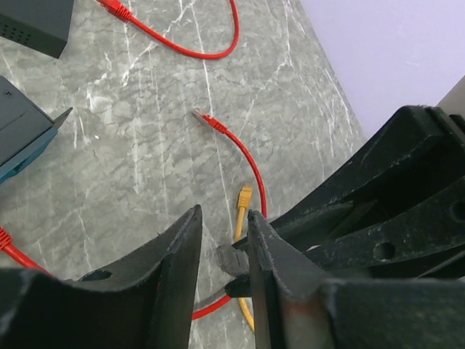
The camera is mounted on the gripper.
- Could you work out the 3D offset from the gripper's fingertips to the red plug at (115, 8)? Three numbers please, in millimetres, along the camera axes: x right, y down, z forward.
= -120, -192, 189
